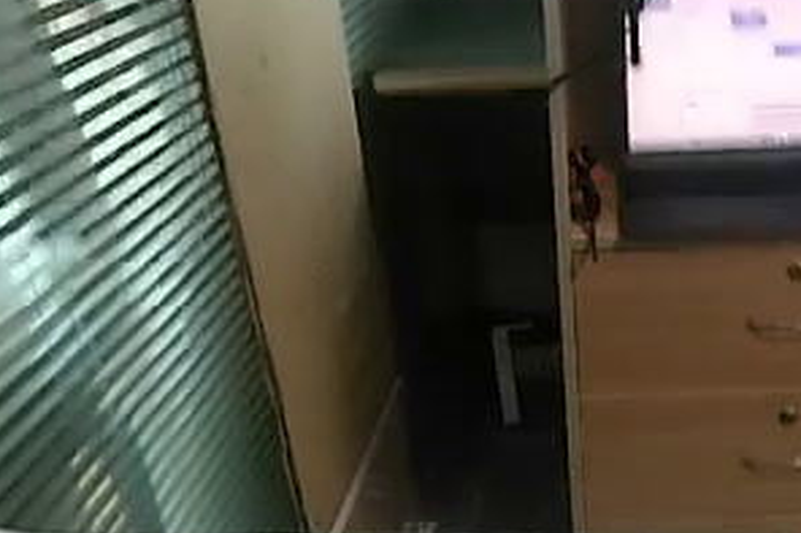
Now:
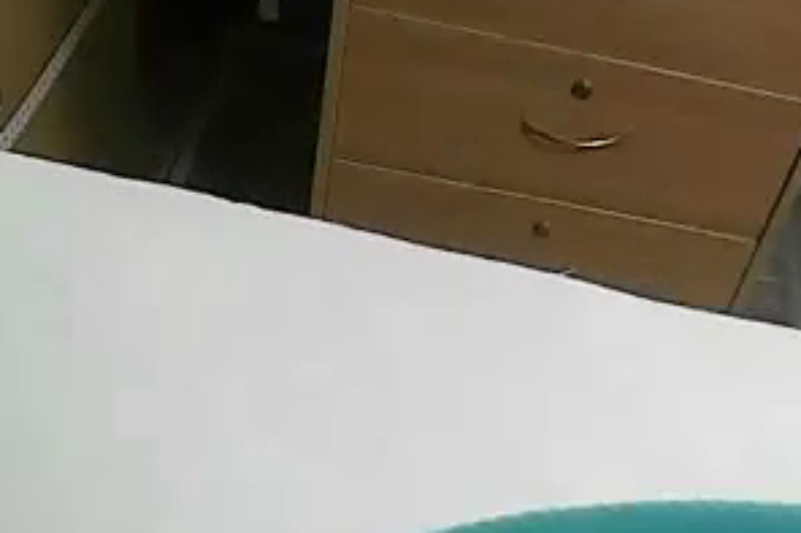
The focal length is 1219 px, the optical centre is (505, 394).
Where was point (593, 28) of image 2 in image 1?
[785, 366]
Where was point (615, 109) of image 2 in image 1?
out of view
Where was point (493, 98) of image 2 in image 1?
[713, 442]
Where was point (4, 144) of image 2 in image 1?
out of view
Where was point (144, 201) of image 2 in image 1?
out of view
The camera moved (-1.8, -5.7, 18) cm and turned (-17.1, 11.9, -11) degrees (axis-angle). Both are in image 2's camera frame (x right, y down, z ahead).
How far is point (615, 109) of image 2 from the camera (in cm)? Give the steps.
Match in image 1: out of view, so can't triangulate
Depth ≈ 140.5 cm
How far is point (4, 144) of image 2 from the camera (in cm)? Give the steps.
Match in image 1: out of view, so can't triangulate
Depth ≈ 131.0 cm
